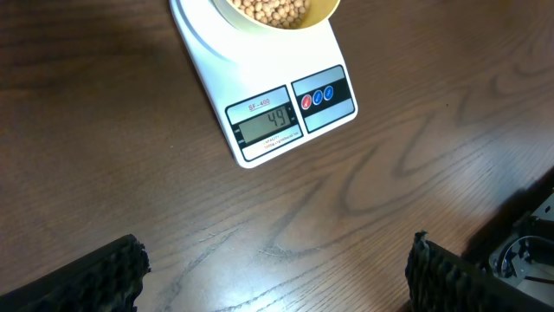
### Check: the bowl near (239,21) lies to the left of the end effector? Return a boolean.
True

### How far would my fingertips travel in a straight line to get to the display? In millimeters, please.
Around 192 mm

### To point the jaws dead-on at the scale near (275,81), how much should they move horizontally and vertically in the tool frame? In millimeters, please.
4 mm to the left, 17 mm up

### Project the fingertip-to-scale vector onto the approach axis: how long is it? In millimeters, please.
Around 207 mm

